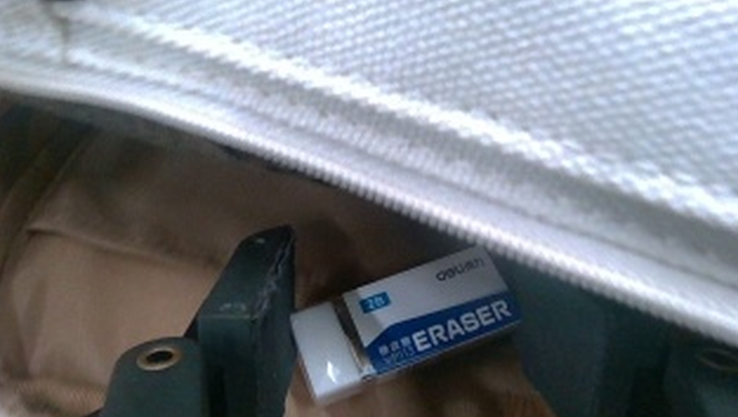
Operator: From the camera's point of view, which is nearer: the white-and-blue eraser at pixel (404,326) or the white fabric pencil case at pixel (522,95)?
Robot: The white fabric pencil case.
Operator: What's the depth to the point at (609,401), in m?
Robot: ~0.067 meters.
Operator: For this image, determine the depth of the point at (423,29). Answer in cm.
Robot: ~5.5 centimeters.
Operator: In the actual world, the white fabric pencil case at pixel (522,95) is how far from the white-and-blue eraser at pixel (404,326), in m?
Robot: ~0.043 meters.
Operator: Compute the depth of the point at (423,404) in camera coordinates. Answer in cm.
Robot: ~10.1 centimeters.
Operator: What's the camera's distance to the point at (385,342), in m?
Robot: ~0.081 meters.
